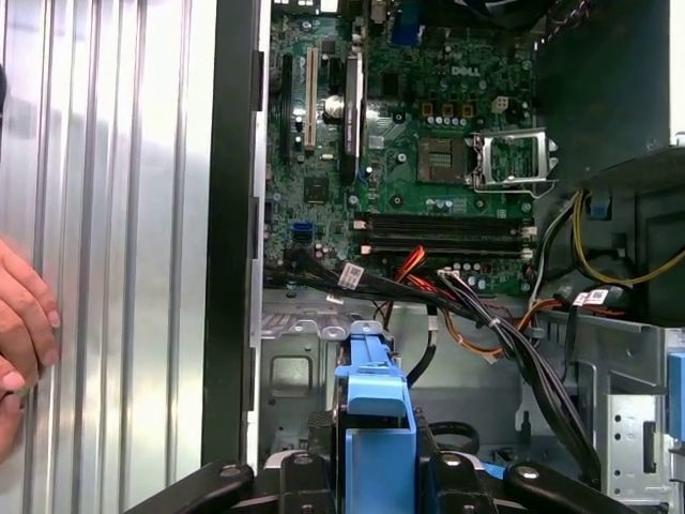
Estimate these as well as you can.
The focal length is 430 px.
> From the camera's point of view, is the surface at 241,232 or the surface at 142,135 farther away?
surface at 142,135
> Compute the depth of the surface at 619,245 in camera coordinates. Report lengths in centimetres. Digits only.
39.7
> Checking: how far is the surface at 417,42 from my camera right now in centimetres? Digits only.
37.7
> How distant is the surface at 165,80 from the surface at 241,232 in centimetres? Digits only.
25.2
